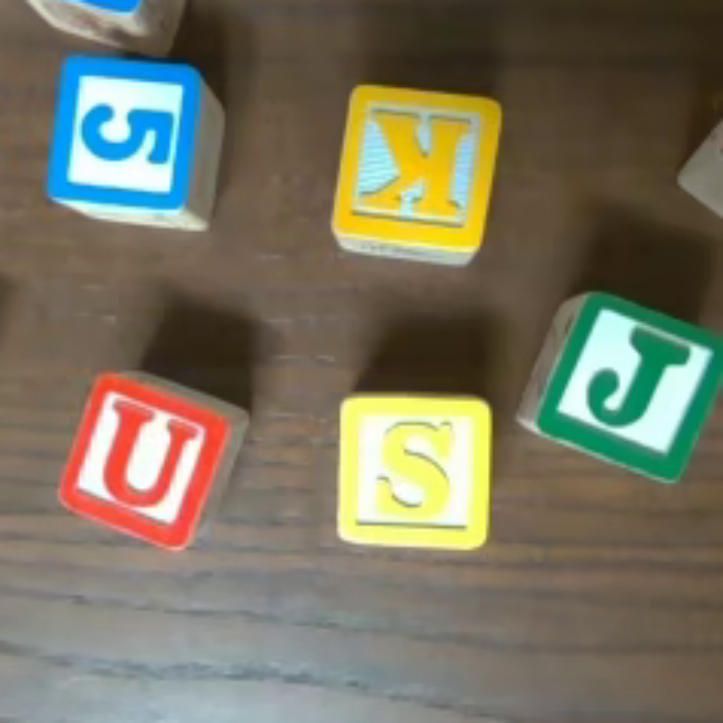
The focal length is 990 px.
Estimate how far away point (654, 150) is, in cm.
21.7
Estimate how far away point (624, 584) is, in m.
0.22
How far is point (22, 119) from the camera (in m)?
0.24
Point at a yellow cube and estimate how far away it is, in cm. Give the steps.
Position in the image: (414, 487)
Edge pixels: (411, 544), (417, 396)
Span in pixels = √((417 - 411)² + (544 - 396)²) = 148 px
Real span ≈ 3.0 cm
Depth = focal length × real span / span in pixels = 990 × 3.0 / 148 = 20.1 cm
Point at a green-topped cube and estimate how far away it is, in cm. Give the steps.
Position in the image: (621, 393)
Edge pixels: (543, 353), (708, 414)
Span in pixels = √((708 - 543)² + (414 - 353)²) = 176 px
Real span ≈ 3.3 cm
Depth = focal length × real span / span in pixels = 990 × 3.3 / 176 = 18.6 cm
